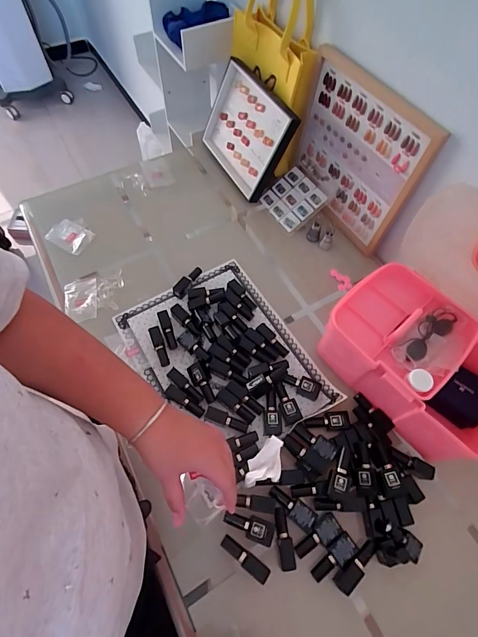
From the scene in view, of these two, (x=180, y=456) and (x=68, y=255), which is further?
(x=68, y=255)

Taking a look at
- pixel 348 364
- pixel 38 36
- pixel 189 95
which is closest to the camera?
pixel 348 364

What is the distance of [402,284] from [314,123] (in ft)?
1.359

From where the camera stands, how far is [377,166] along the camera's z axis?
68.5cm

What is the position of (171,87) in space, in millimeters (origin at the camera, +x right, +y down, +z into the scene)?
(-216, -741, 1082)

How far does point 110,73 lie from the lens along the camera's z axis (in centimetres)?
209.3

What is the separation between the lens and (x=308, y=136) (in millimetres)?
808

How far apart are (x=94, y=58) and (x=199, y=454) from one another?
2.564 meters

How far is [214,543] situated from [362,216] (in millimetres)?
688

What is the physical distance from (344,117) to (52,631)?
0.831 meters

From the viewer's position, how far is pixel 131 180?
887 mm

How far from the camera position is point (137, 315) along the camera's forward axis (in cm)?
73.8

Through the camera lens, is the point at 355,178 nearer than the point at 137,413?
No

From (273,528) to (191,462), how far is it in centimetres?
24.2

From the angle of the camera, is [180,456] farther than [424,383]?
No

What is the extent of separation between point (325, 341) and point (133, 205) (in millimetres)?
600

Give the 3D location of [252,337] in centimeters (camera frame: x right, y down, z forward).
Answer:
(2.6, 3.4, 69.9)

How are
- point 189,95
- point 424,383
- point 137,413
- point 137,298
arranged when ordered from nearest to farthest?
point 137,413 → point 424,383 → point 137,298 → point 189,95

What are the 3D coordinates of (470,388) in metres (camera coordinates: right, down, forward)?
(0.409, 0.120, 0.648)

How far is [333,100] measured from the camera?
70.0 centimetres

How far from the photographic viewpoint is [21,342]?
376 mm

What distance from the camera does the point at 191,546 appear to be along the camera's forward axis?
0.562m

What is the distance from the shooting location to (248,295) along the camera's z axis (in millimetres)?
766
